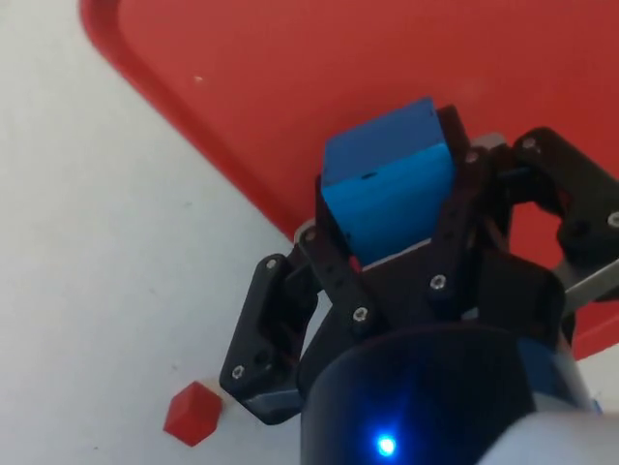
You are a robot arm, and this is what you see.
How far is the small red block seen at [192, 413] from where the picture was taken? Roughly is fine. Depth: 42 cm.
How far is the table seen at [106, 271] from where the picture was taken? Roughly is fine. Depth: 40 cm.
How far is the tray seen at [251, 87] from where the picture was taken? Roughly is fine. Depth: 33 cm.
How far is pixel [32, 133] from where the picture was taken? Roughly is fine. Depth: 35 cm.
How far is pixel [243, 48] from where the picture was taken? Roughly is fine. Depth: 32 cm.
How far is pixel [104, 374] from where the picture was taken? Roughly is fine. Depth: 45 cm.
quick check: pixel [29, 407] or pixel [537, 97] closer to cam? Pixel [537, 97] is in front.
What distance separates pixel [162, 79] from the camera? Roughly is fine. The camera is 33 cm from pixel [162, 79].
